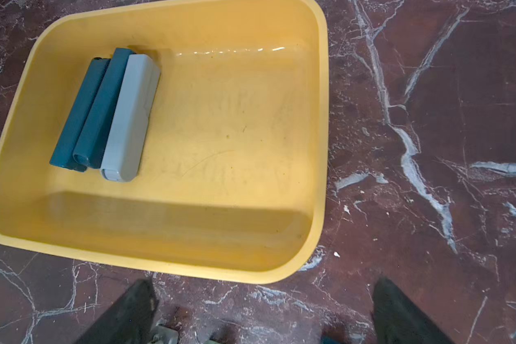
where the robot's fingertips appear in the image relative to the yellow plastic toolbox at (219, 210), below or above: Below.
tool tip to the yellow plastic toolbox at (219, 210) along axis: 0.17 m.
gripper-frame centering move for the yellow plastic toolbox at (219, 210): Left by 0.05 m and down by 0.11 m.
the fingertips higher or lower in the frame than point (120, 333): Higher.
